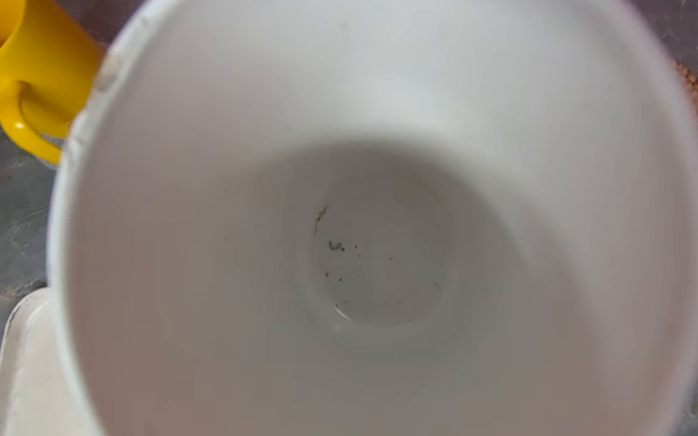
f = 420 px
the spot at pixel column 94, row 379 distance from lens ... 5.4 cm.
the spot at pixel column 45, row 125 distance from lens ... 30.8 cm.
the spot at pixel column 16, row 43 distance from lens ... 25.7 cm.
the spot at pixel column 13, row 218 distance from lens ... 34.7 cm.
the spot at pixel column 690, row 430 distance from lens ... 26.4 cm.
